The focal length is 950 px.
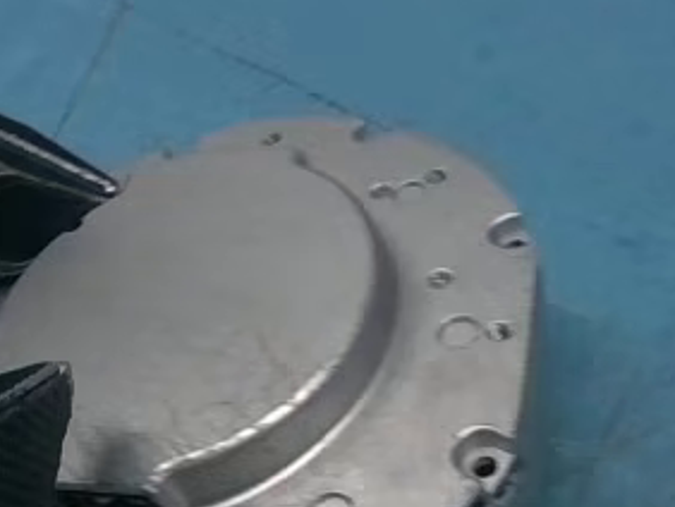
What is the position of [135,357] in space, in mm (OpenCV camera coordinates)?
(-26, 14, 121)

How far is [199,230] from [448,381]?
0.138ft

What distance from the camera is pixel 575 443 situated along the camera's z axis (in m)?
0.148

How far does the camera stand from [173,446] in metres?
0.111

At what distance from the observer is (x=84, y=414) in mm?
117

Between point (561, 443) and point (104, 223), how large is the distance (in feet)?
0.256

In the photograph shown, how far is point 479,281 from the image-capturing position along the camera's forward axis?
0.415ft

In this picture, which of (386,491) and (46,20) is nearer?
(386,491)

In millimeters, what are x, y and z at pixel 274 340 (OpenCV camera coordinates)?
(-8, 11, 118)

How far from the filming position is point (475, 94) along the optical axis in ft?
0.669

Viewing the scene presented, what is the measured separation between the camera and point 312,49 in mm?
223

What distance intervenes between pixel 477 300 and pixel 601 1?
0.118 meters

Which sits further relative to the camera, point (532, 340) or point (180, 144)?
point (180, 144)

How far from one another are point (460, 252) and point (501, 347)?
0.69 inches

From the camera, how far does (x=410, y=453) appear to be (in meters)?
0.112

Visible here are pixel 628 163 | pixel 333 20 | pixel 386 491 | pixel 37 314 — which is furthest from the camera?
pixel 333 20

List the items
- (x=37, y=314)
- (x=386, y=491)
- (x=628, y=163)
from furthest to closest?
(x=628, y=163) → (x=37, y=314) → (x=386, y=491)

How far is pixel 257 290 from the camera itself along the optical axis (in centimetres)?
12.4

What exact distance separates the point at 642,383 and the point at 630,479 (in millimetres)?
17

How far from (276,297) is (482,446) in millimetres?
32

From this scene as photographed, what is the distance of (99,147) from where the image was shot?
0.214 metres

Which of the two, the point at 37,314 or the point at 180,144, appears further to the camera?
the point at 180,144

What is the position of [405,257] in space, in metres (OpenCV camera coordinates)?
(0.009, 0.001, 0.132)
